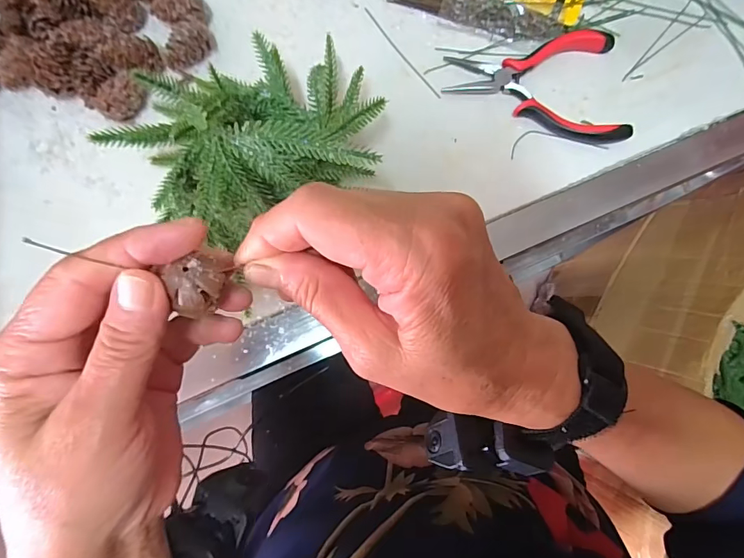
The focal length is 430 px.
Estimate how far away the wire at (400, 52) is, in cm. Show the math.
Edge pixels: (362, 8), (438, 98)
True span across the view ≈ 8.7 cm
Span in pixels = √((438 - 362)² + (98 - 8)²) = 118 px
Distance from the camera = focal length × true span / span in pixels = 430 × 8.7 / 118 = 31.7 cm
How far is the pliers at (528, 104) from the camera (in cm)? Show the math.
Edge pixels: (448, 64), (607, 32)
True span across the view ≈ 12.0 cm
Span in pixels = √((607 - 448)² + (64 - 32)²) = 162 px
Distance from the camera = focal length × true span / span in pixels = 430 × 12.0 / 162 = 31.9 cm
